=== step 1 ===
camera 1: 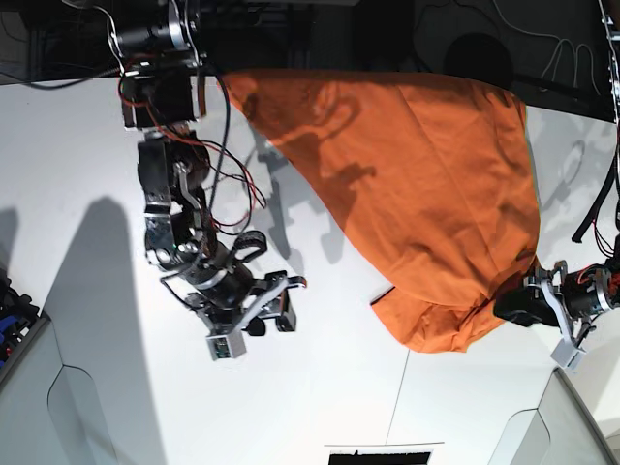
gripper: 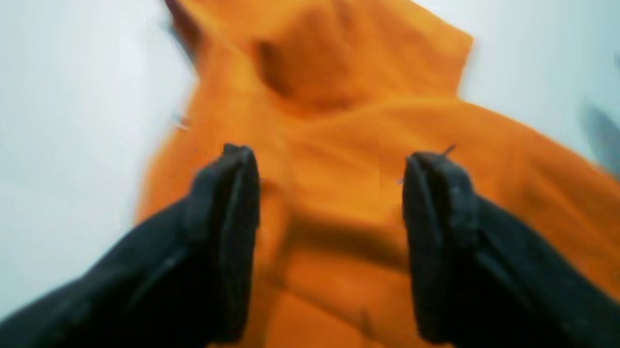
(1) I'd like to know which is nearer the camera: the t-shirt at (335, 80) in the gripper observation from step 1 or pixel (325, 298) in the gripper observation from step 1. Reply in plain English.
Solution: Weighing the t-shirt at (335, 80) in the gripper observation from step 1 against pixel (325, 298) in the gripper observation from step 1 for camera distance, the nearer is pixel (325, 298) in the gripper observation from step 1.
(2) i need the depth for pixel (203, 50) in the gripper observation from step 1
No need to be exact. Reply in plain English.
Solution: From where the picture was taken, pixel (203, 50) in the gripper observation from step 1 is about 10 inches away.
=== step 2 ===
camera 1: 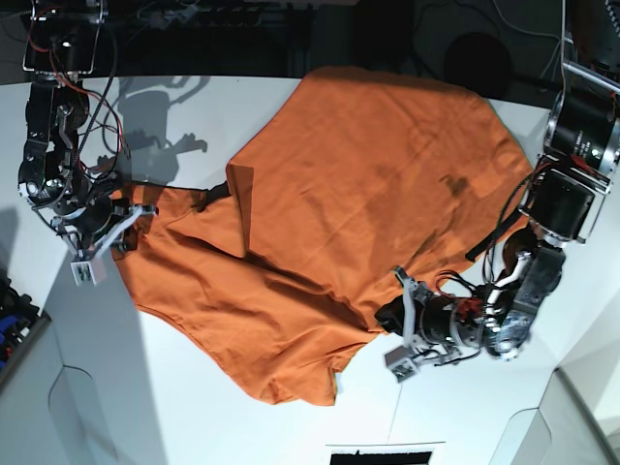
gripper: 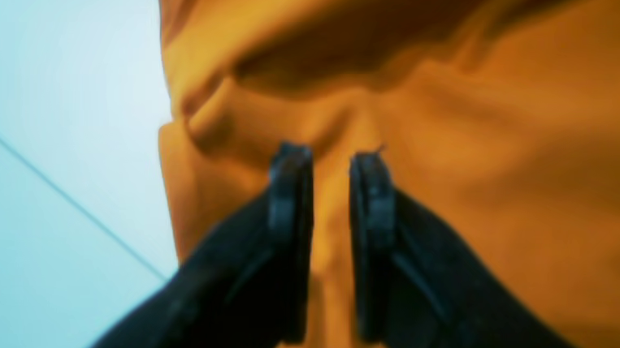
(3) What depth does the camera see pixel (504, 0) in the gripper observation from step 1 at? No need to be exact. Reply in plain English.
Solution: Relative to the camera, pixel (504, 0) in the gripper observation from step 1 sits at a depth of 11 inches.
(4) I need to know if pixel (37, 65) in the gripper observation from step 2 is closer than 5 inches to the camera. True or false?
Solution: false
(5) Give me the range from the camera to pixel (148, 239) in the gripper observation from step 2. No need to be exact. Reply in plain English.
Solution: Relative to the camera, pixel (148, 239) in the gripper observation from step 2 sits at a depth of 7 inches.
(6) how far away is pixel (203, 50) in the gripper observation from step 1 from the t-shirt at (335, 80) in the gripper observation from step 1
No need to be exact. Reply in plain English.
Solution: A string stretched from the t-shirt at (335, 80) in the gripper observation from step 1 to pixel (203, 50) in the gripper observation from step 1 would measure 3 inches.
